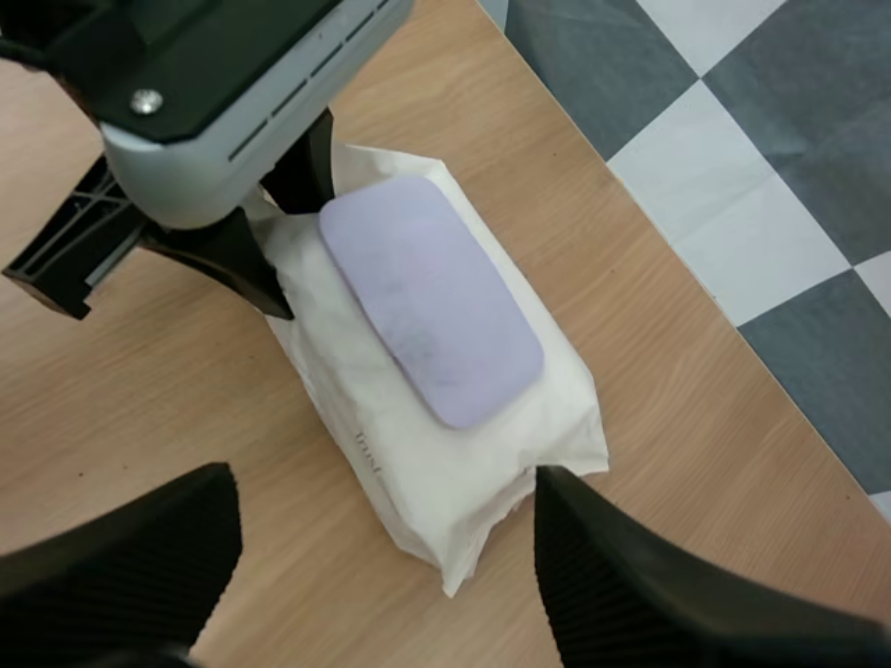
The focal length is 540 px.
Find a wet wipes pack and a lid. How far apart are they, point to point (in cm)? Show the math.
Wet wipes pack: at (474, 461), depth ≈ 22.3 cm
Lid: at (429, 298), depth ≈ 22.6 cm
Gap in the image plane ≈ 7.0 cm
Depth gap = 22.6 - 22.3 = 0.3 cm
Total distance = sqrt(gap in the image plane^2 + depth gap^2) = sqrt(7.0^2 + 0.3^2) = 7.0 cm
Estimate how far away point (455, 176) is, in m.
0.349
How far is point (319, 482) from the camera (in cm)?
26.6
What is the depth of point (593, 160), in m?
0.394
